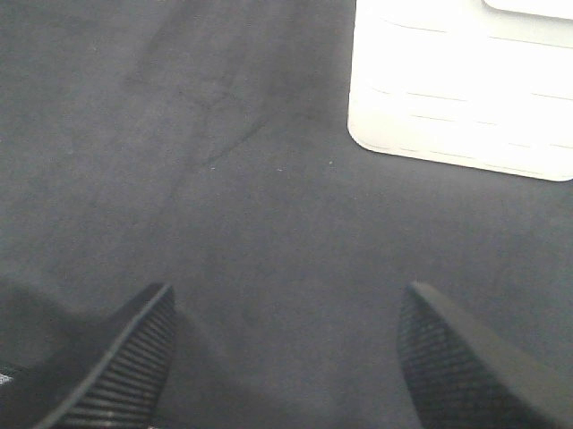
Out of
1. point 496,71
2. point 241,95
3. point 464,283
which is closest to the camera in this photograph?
point 496,71

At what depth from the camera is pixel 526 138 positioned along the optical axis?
1.182 feet

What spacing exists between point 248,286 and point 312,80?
0.24 meters

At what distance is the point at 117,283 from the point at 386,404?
214 millimetres

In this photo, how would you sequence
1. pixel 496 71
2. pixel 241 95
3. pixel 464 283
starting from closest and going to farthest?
pixel 496 71 < pixel 464 283 < pixel 241 95

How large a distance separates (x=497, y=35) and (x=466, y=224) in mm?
157

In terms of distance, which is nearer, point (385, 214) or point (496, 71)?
point (496, 71)

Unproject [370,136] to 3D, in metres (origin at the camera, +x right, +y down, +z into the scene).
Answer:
(0.076, -0.057, 0.405)

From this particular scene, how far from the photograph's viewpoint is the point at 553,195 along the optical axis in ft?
1.30

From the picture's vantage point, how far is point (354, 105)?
0.39 m

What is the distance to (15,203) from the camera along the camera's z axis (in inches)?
15.20

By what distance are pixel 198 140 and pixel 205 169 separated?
0.04 metres

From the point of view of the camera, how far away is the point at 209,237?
0.37 meters

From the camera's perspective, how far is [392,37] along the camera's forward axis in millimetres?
305

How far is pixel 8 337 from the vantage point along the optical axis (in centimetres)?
32.3

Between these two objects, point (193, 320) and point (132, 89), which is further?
point (132, 89)

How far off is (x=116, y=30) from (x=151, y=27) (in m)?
0.04

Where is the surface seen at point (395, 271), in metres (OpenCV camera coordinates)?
(0.086, 0.057, 0.354)

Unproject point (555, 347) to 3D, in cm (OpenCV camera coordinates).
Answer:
(19.2, 10.6, 32.2)

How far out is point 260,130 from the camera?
436 mm

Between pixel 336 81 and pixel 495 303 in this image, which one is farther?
pixel 336 81

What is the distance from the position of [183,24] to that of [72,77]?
0.460 feet

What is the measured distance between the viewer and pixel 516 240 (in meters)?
0.37
